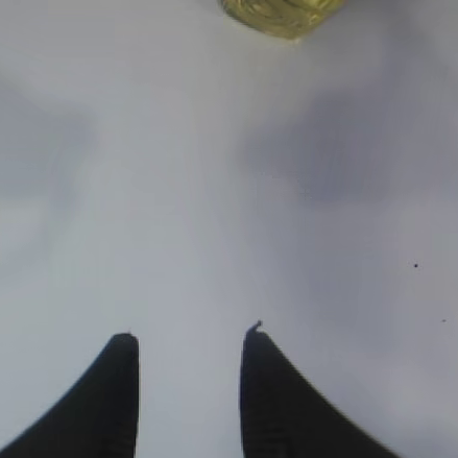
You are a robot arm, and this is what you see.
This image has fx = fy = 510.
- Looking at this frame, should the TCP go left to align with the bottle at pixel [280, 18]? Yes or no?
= no
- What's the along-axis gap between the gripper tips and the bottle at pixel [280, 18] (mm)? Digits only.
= 204
